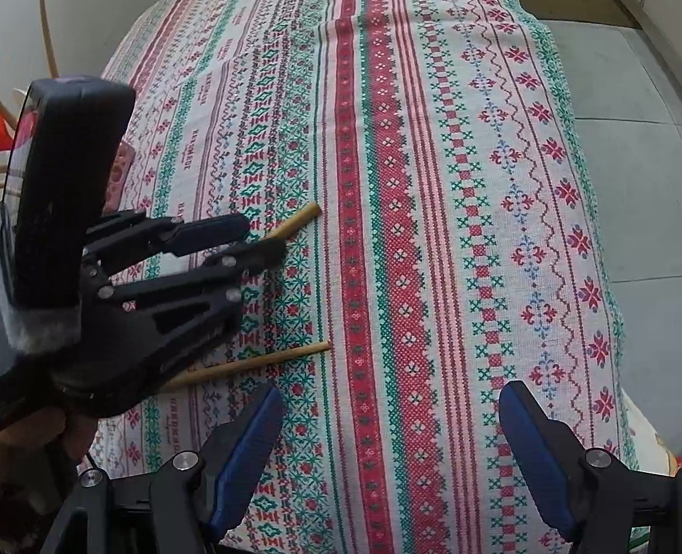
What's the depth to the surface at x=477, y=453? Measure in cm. 15.1 centimeters
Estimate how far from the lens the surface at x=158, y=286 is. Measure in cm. 11.9 centimeters
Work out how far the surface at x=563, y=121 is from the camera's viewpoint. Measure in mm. 180 millimeters
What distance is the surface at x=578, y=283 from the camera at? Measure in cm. 15.3 centimeters
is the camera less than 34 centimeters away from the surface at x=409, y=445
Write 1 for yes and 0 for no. 1
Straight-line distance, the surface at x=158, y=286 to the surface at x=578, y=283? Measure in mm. 188 millimeters
